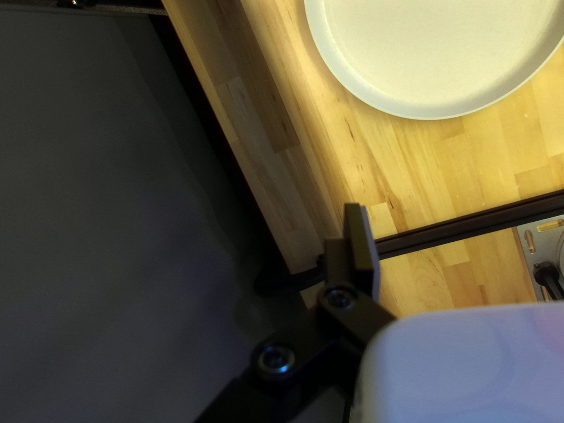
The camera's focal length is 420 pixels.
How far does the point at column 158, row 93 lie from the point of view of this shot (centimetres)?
58.7 cm.
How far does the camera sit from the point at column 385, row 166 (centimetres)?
47.2 cm.
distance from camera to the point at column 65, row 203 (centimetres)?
40.4 cm.
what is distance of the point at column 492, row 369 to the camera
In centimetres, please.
6.5 cm.
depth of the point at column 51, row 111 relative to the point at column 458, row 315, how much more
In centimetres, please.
35.5 cm.
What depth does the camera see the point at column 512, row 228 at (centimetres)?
45.9 cm.
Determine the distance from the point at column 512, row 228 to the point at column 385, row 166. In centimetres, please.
16.0 cm.
